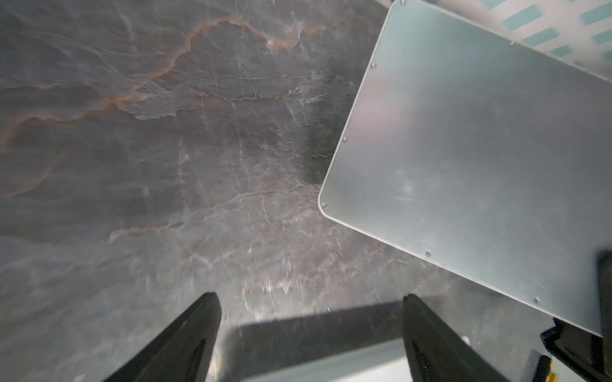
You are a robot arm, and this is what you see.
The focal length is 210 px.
Input: Which way to the single keypad at (480, 149) from the tool tip, left or right?
Output: Easy: right.
Input: Tell me the along-axis distance from the gripper's tips to the single keypad at (480, 149). Use m.
Output: Still 0.083 m.
